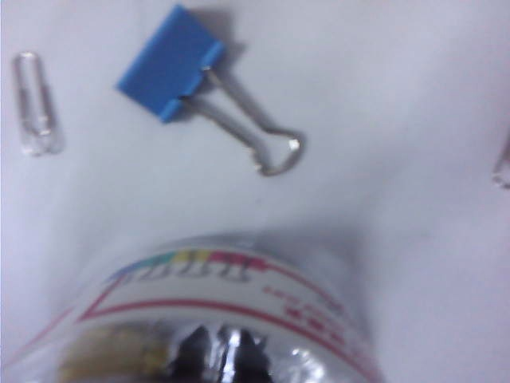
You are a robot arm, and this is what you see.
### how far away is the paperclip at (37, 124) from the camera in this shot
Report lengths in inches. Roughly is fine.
The paperclip at (37, 124) sits about 4 in away.

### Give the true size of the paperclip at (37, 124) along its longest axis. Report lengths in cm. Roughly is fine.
It comes to about 3 cm.

